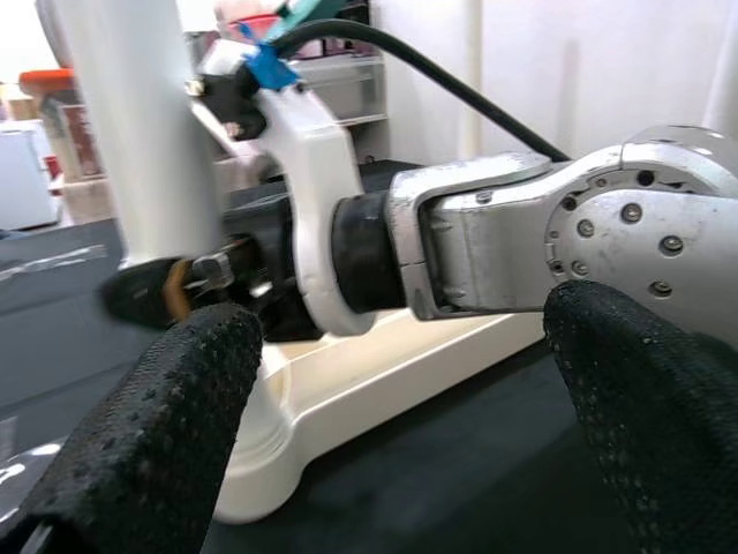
Q1. How far is the leg at (126, 117) located from the point at (87, 372), in centimeters? No need to be exact.
A1. 27 centimetres

Q2. How far is the point at (331, 141) located from the point at (248, 134), in centimeters? No need to be exact.
A2. 3 centimetres

Q3. How far is the point at (682, 200) located from the point at (416, 380), in centimeters? No need to be exact.
A3. 20 centimetres

Q4. How far is the point at (254, 67) located from the point at (166, 46), in centimeters? No need to be exact.
A4. 4 centimetres

